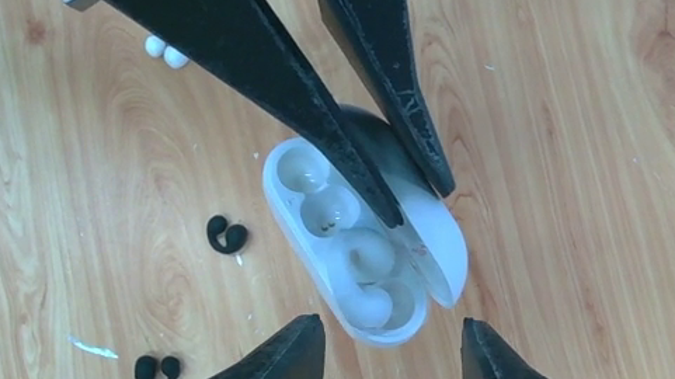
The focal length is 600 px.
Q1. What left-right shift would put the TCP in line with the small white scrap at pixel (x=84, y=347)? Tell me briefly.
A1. About 204mm to the left.

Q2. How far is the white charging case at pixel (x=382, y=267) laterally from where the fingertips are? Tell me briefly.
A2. 3mm to the left, more or less.

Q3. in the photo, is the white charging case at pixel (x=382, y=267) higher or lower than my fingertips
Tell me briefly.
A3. In the photo, the white charging case at pixel (x=382, y=267) appears higher than the fingertips.

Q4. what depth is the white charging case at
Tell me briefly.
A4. 166mm from the camera.

